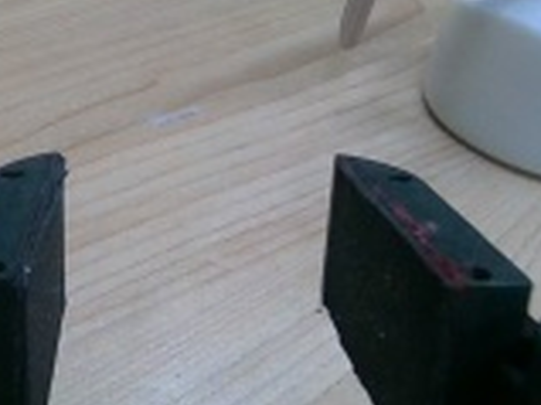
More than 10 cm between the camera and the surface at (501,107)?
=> yes
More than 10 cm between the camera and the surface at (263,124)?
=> yes
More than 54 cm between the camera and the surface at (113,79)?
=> no
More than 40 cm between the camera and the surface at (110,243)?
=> no
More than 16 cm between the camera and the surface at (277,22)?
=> yes
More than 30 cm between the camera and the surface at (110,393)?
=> no
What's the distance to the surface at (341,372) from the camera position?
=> approx. 16.9 cm
